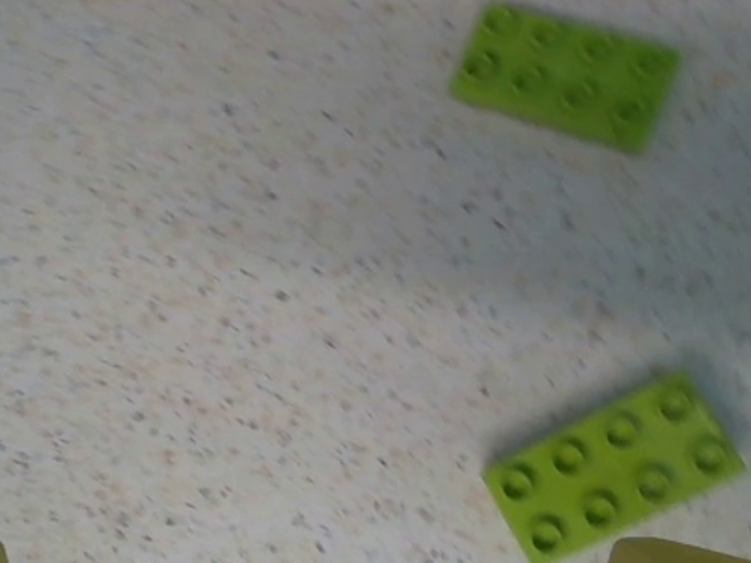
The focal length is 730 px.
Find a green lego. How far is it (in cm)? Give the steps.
Location: (655, 448)
Opposite edges: (509, 524), (714, 418)
Apparent size = √((714 − 509)² + (524 − 418)²) = 231 px
True size ≈ 6.3 cm
Distance from the camera = focal length × true size / apparent size = 730 × 6.3 / 231 = 19.9 cm
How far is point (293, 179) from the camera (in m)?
0.26
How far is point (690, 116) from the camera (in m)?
0.22
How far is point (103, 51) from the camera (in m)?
0.29
